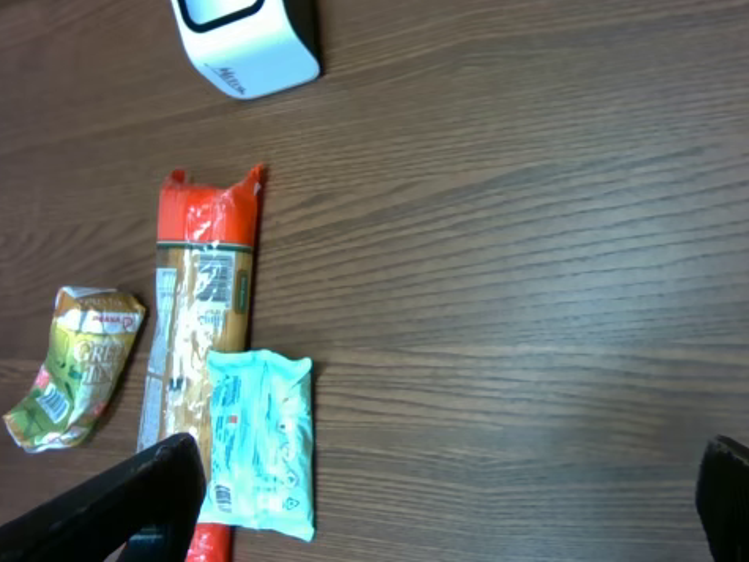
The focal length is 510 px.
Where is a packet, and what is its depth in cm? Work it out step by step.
Pixel: (96, 314)
Opposite edges: (37, 450), (107, 290)
Apparent size = sqrt((107 - 37)**2 + (450 - 290)**2) = 175 px
Physical size ~ 13.9 cm
Distance from the camera = focal length * physical size / apparent size = 510 * 13.9 / 175 = 40.5 cm
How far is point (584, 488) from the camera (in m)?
0.317
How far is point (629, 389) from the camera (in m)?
0.315
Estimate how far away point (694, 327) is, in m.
0.308
